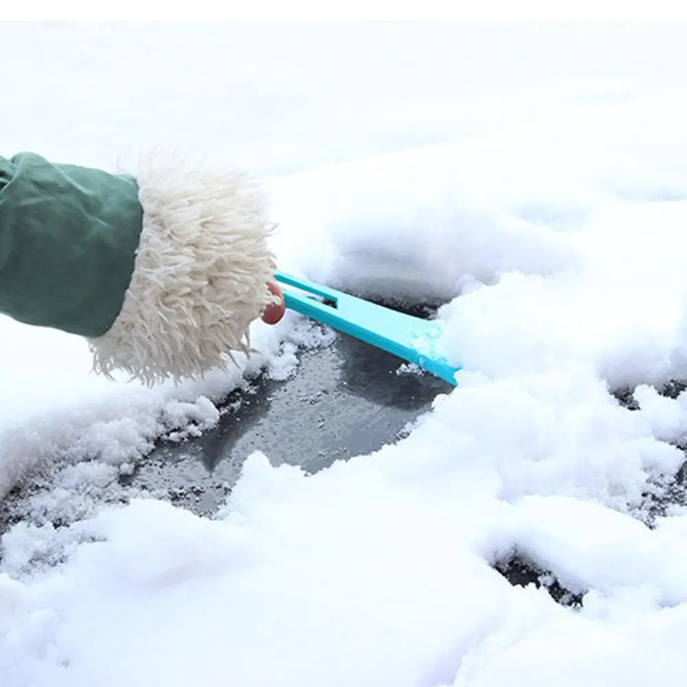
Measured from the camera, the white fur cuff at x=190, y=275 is 91.5 centimetres away.
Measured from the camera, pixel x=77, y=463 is 100.6 centimetres away.
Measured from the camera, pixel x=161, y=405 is 105.6 centimetres away.
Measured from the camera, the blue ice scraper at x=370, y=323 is 113.2 centimetres away.
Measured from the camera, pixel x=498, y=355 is 106.3 centimetres away.
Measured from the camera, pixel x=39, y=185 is 87.5 centimetres away.
